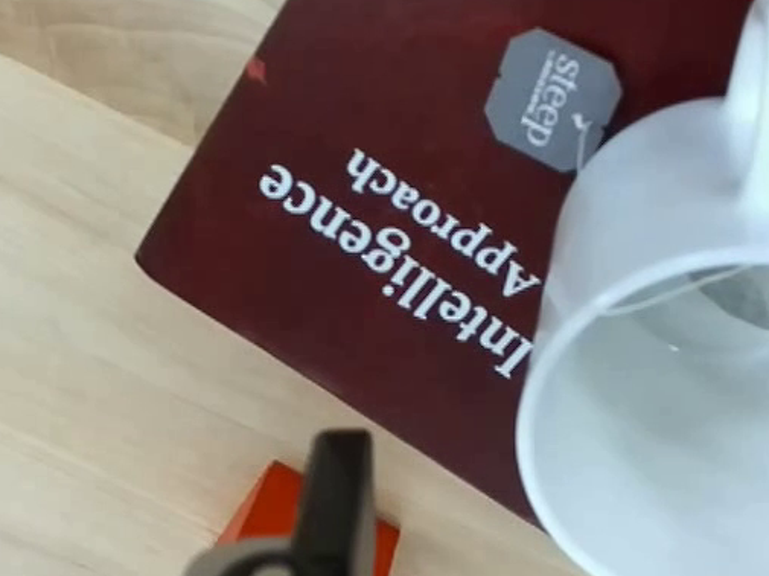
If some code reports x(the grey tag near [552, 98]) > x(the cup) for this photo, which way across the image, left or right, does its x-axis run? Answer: Left
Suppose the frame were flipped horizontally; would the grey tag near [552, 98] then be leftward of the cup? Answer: No
